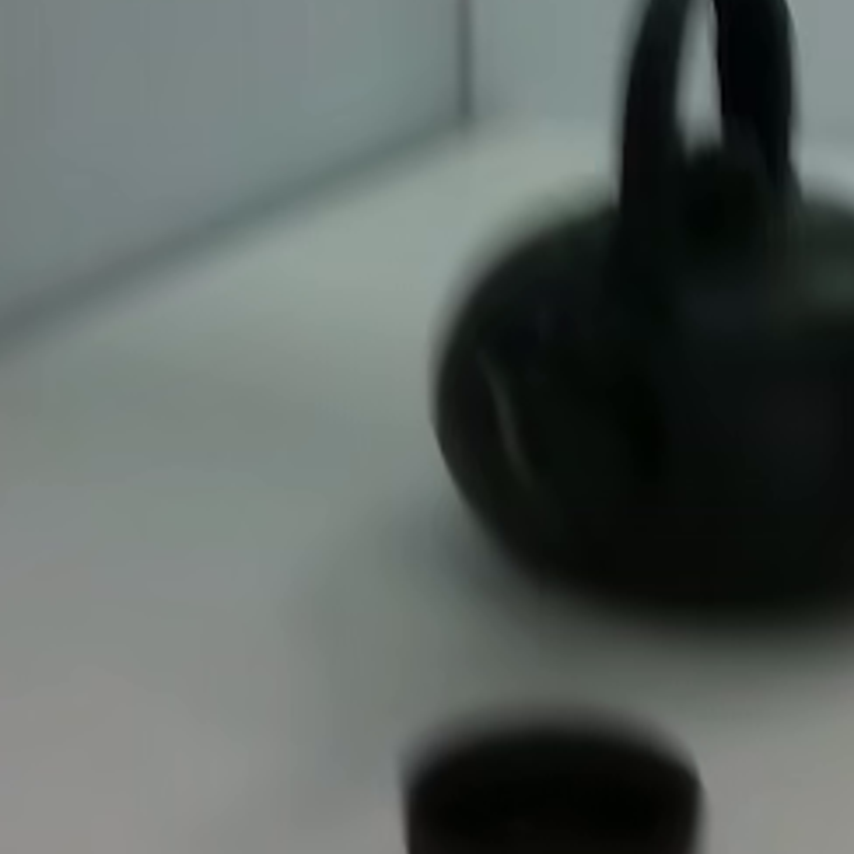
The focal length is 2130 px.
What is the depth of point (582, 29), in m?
0.99
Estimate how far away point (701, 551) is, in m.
0.47
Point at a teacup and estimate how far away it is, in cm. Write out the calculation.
Pixel: (558, 841)
Edges: (407, 847), (694, 847)
Span in the image = 694 - 407 = 287 px
Real span ≈ 4.8 cm
Distance = focal length · real span / span in the image = 2130 · 4.8 / 287 = 35.6 cm
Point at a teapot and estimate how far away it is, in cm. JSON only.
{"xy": [726, 400], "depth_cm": 45.9}
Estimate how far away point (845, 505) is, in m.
0.46
